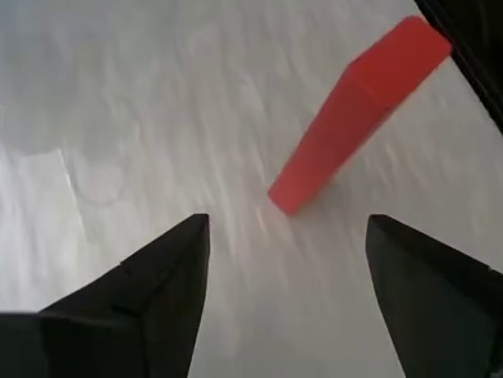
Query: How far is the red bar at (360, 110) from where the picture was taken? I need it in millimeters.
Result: 99 millimeters.
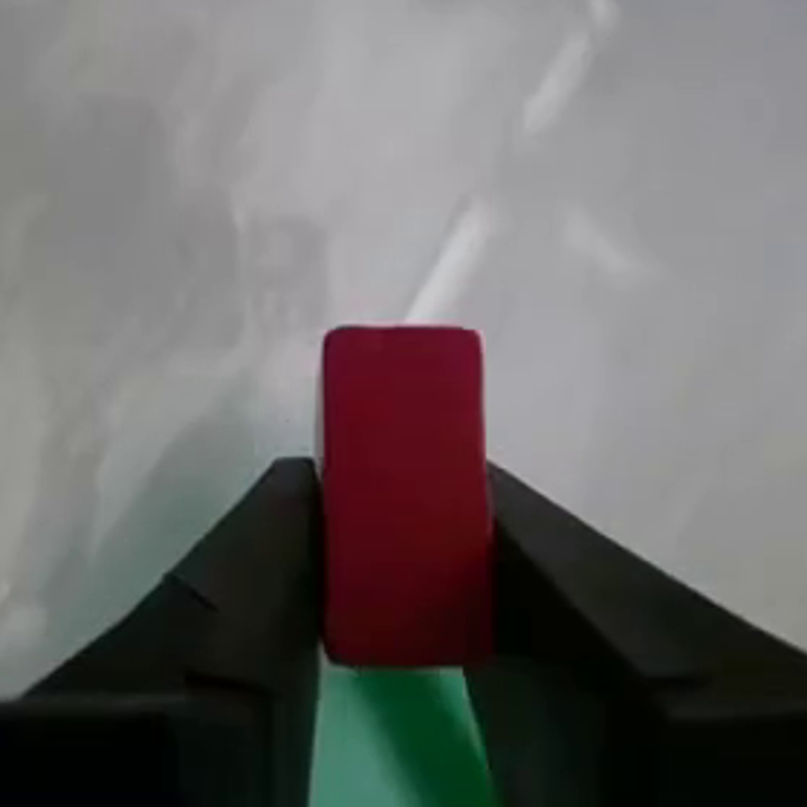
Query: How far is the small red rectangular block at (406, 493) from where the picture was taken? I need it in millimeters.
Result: 86 millimeters.
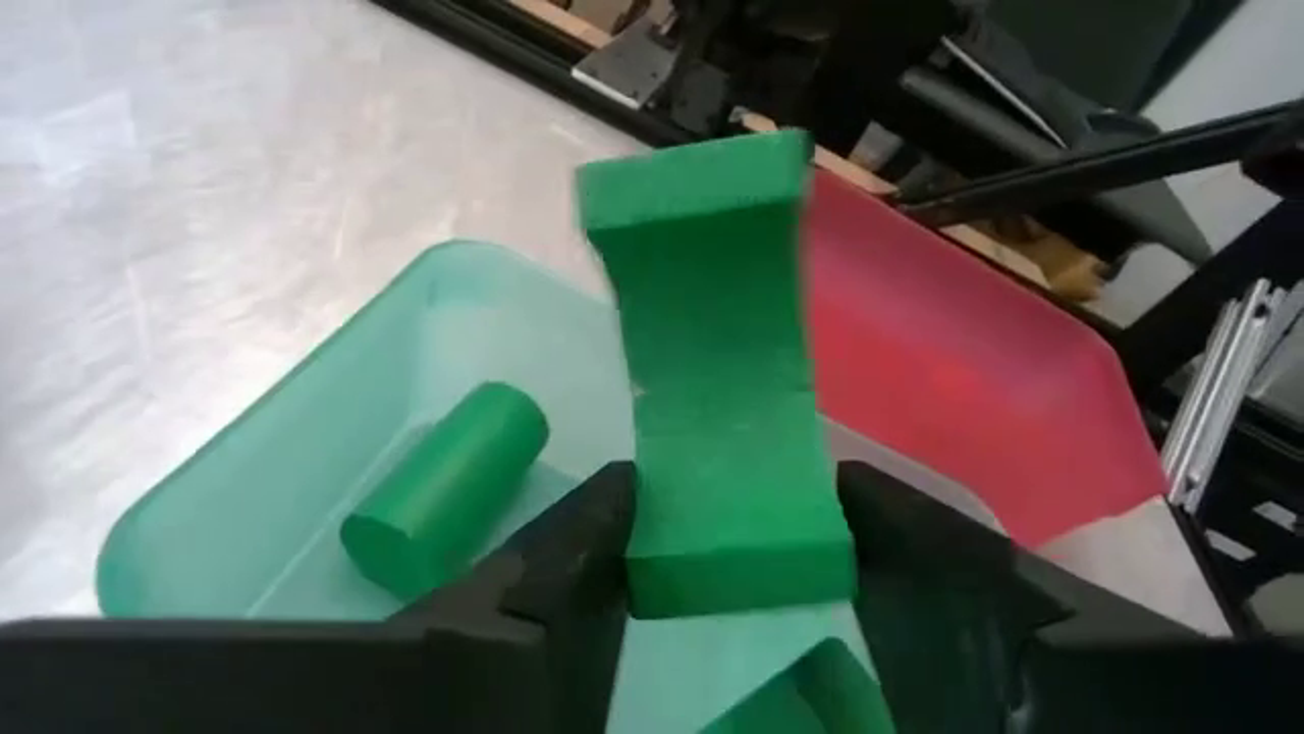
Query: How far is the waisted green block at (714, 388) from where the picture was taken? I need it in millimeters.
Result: 97 millimeters.
